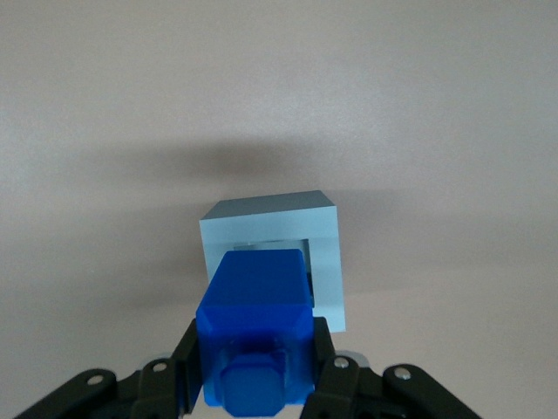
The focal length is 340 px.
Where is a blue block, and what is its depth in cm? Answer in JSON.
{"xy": [255, 320], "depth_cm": 13.0}
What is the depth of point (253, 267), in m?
0.176
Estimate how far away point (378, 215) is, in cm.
30.2
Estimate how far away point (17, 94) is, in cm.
27.9
